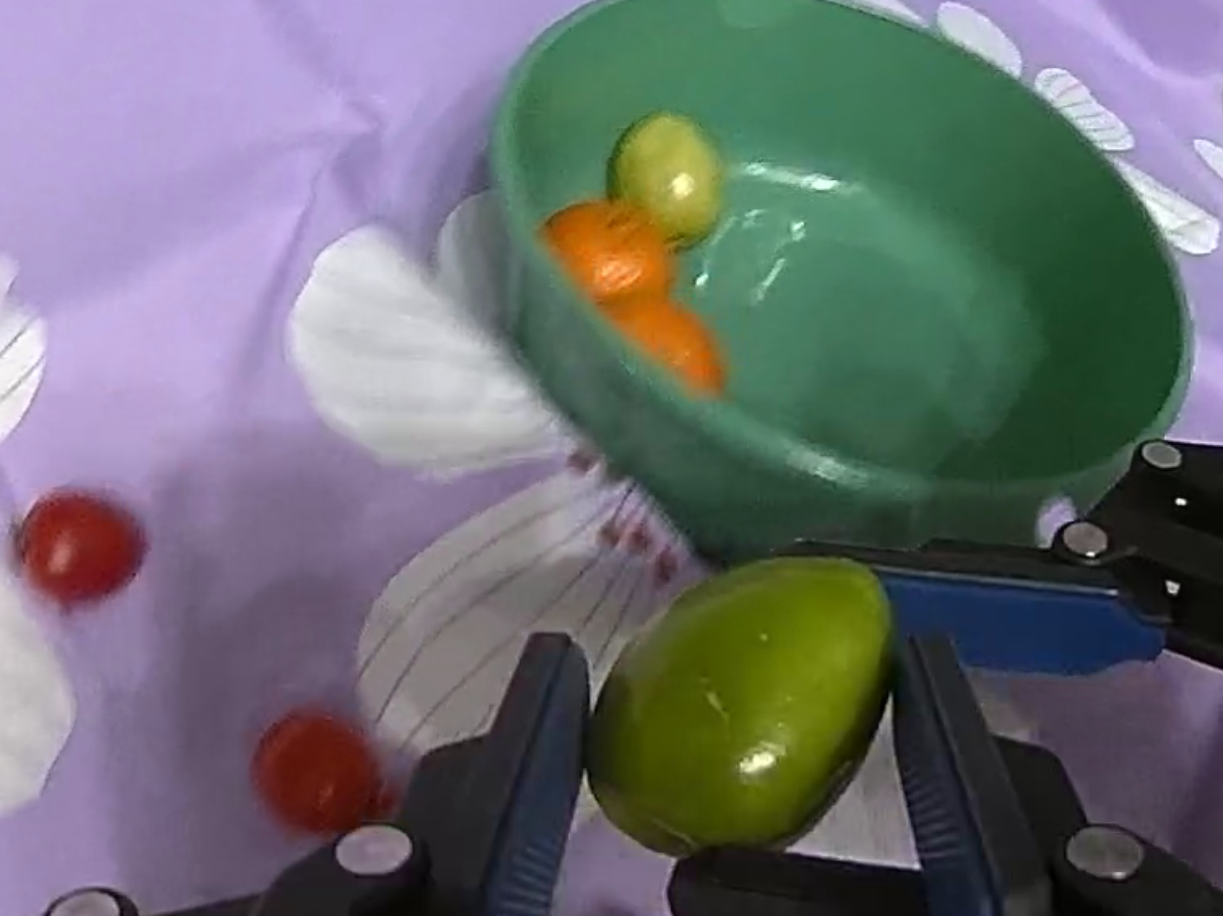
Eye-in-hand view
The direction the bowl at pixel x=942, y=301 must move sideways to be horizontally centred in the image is left.
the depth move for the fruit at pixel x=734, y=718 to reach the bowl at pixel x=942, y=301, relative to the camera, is farther
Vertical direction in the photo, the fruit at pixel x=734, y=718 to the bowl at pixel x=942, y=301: up.
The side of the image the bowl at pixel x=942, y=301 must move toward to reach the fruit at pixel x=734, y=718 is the left.
